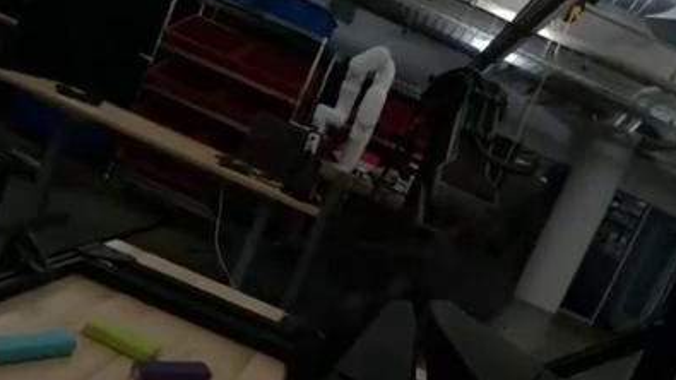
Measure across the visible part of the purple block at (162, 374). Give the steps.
True size ≈ 7.6 cm
Opposite edges: (132, 374), (211, 374)
Size in the image = 211 − 132 = 79 px
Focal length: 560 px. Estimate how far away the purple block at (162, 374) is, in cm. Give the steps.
Depth = focal length × true size / size in the image = 560 × 7.6 / 79 = 53.9 cm
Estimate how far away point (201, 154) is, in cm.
283.2
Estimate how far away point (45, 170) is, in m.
3.041
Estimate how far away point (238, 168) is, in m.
2.873
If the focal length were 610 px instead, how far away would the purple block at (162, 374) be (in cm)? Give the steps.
Depth = focal length × true size / size in the image = 610 × 7.6 / 79 = 58.7 cm
